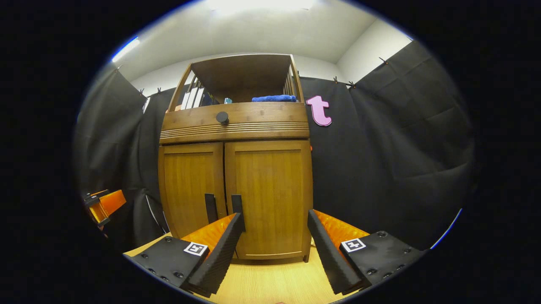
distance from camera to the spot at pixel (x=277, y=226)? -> Roughly 40.3 cm.
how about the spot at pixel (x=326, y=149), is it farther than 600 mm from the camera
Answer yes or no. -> Yes.
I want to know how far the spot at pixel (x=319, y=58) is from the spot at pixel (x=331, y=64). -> Roughly 28.1 cm.
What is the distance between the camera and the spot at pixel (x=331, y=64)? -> Roughly 180.8 cm.
